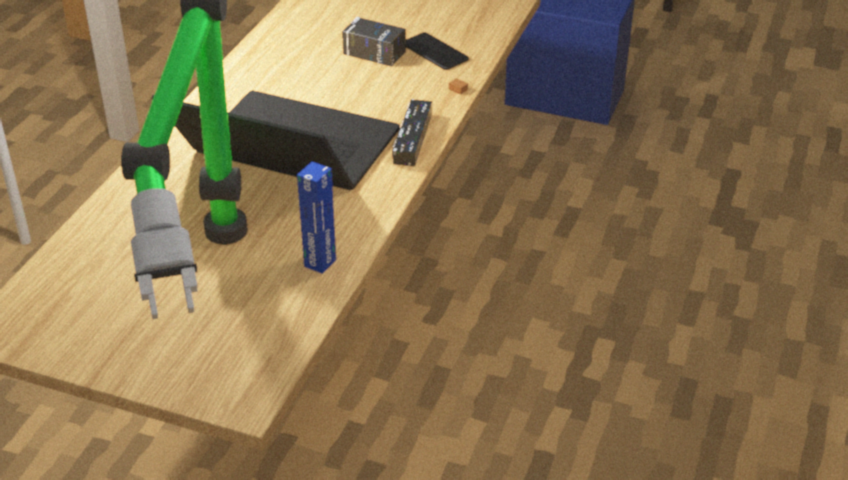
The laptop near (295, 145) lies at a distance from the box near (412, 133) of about 0.31 meters.
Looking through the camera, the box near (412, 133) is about 2.52 meters away.
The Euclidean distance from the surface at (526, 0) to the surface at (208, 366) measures 1.42 meters.
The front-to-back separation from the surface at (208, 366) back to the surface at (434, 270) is 1.30 meters.
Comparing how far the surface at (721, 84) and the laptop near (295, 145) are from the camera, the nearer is the laptop near (295, 145).
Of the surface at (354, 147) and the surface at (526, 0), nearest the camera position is the surface at (354, 147).
